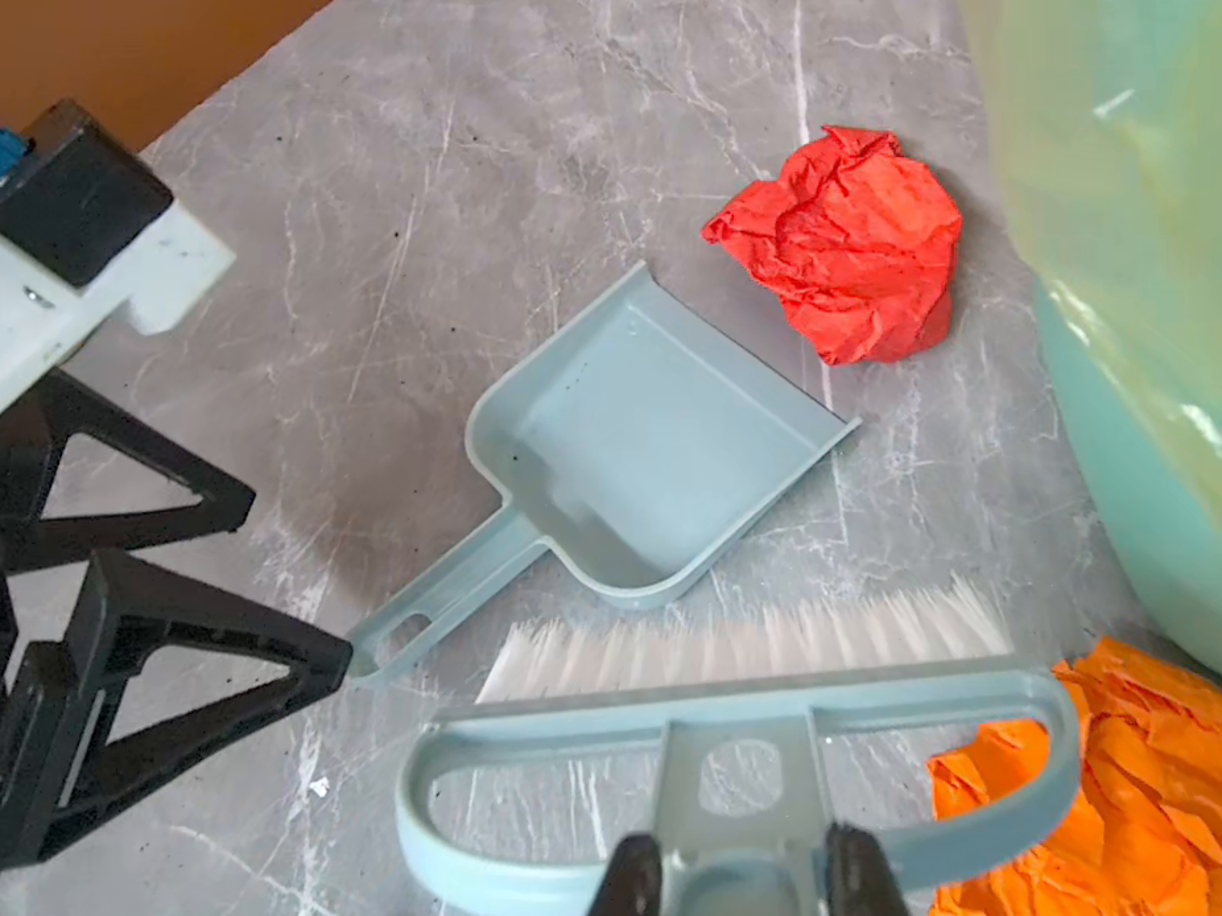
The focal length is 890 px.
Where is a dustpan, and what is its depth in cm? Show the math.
Position in the image: (639, 437)
Edge pixels: (403, 670), (736, 344)
Apparent size = sqrt((736 - 403)**2 + (670 - 344)**2) = 466 px
Physical size ~ 17.7 cm
Depth = focal length * physical size / apparent size = 890 * 17.7 / 466 = 33.8 cm
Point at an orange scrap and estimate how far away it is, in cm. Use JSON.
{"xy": [1202, 866], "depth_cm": 23.8}
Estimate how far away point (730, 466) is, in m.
0.35
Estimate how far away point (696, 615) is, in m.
0.33
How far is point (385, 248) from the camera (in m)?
0.46
